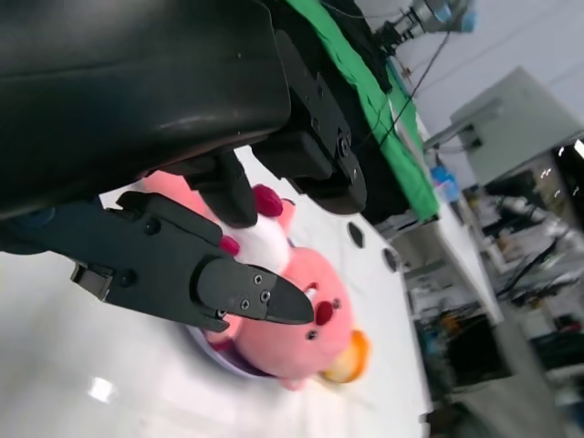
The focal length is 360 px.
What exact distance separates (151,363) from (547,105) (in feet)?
4.76

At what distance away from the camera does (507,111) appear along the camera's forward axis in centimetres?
137.6

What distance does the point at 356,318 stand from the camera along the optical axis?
22.97 inches

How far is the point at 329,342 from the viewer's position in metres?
0.32

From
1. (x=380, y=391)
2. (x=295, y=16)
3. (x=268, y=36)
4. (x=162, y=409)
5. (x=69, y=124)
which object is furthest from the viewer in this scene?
(x=295, y=16)

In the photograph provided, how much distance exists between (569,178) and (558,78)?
1504 mm

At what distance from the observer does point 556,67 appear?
192.9 centimetres

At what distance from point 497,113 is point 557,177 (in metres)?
2.23

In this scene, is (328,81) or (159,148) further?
(328,81)

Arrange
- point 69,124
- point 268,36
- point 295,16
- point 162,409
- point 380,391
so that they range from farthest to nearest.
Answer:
point 295,16
point 380,391
point 162,409
point 268,36
point 69,124

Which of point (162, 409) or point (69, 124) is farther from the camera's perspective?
point (162, 409)

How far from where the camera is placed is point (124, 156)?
63 mm

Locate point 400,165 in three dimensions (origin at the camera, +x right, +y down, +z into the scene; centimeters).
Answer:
(28.4, -14.8, 99.6)

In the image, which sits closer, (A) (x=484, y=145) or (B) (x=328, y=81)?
(B) (x=328, y=81)

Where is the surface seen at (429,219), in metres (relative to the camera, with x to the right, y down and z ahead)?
(0.414, 0.001, 1.129)

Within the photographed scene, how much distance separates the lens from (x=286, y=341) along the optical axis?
30.3 cm

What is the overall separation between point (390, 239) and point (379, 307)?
0.54 metres

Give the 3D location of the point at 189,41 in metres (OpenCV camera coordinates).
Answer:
(-0.020, -0.033, 0.068)

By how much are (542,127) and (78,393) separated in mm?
1448

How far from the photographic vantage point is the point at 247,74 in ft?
0.26

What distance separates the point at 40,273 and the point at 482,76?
232.7 cm

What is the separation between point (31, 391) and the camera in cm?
21.3

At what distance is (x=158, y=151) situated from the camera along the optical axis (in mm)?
66
